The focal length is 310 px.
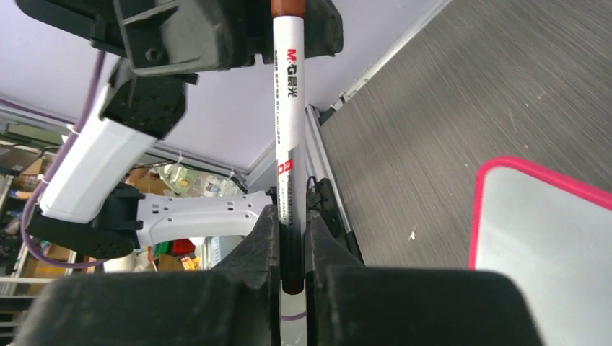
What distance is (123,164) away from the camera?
0.312m

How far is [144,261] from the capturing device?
112.42 inches

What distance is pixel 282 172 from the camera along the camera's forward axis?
11.2 cm

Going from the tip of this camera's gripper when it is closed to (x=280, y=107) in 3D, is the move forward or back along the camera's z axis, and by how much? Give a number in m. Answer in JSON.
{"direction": "back", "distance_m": 0.043}

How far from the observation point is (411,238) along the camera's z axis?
46.9 centimetres

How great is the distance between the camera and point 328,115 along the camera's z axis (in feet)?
2.333

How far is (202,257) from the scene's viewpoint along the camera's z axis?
0.997m

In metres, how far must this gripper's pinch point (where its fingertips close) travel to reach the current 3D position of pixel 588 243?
0.155

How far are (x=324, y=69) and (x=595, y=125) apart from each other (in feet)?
1.519

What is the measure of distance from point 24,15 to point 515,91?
2.371ft

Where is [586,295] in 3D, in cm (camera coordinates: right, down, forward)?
(16.6, 7.0, 18.1)

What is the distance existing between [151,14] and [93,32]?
122 mm

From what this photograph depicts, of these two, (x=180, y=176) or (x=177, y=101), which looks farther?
(x=180, y=176)

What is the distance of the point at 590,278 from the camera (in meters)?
0.173

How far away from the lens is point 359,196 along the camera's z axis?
567 mm

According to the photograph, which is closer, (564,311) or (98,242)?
(564,311)

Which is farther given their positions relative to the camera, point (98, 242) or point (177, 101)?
point (98, 242)

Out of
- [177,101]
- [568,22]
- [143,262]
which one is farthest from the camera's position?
[143,262]

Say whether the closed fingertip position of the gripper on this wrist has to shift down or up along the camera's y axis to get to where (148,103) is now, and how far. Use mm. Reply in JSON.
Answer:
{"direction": "up", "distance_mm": 79}

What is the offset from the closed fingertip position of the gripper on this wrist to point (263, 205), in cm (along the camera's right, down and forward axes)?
(-5.5, 2.5, 32.7)

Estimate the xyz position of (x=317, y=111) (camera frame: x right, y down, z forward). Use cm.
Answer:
(3.8, -15.8, 75.2)

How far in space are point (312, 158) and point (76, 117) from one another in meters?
0.502

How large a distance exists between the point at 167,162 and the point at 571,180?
0.770 meters

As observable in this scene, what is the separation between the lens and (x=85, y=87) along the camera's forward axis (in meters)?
0.587

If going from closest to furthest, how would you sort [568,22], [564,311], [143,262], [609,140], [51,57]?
[564,311]
[609,140]
[568,22]
[51,57]
[143,262]

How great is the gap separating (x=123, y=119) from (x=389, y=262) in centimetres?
40.8

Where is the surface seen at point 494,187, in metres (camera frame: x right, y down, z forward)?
(0.125, 0.007, 0.203)
